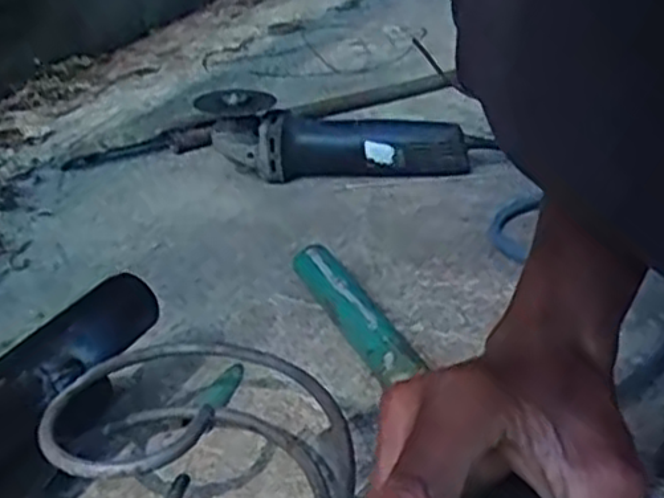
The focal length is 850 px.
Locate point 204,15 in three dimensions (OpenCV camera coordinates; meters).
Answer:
(-0.266, -0.491, 1.799)

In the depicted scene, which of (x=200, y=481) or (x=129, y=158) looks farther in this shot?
(x=129, y=158)

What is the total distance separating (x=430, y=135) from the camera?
0.92 meters

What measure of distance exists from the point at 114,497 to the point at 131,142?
62.8cm

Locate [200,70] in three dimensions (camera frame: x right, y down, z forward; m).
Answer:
(-0.213, -0.290, 1.394)

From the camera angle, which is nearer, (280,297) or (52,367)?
(52,367)

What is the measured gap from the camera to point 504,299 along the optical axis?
0.69 meters

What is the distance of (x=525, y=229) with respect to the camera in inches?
30.96

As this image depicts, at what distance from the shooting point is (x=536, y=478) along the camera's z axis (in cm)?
27.0

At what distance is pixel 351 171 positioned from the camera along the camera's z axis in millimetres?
933

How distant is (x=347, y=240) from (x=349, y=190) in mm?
124

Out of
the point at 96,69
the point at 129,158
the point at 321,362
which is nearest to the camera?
the point at 321,362

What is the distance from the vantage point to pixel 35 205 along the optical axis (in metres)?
0.94

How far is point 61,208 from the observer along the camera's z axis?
924 mm

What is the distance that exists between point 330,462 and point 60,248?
43.2 centimetres

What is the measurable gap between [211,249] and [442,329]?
0.850 feet

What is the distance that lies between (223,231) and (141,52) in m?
0.82

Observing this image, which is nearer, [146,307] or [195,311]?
[146,307]

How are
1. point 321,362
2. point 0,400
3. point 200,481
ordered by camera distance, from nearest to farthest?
point 0,400 < point 200,481 < point 321,362

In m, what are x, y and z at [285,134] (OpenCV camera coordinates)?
(-0.049, -0.122, 0.913)

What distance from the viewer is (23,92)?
1.30m

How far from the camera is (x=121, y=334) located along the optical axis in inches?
21.47

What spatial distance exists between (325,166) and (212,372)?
0.37 meters
